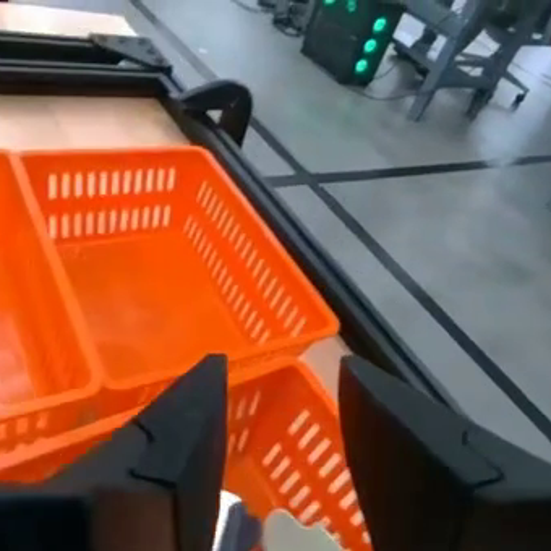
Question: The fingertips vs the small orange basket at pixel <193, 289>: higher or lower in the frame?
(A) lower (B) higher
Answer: (A)

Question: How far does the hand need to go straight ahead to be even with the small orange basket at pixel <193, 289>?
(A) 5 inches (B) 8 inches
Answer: (B)

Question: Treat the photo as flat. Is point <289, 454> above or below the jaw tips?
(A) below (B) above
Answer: (A)

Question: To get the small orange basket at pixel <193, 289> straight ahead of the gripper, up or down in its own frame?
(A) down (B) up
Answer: (A)

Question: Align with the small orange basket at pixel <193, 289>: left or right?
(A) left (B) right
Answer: (A)

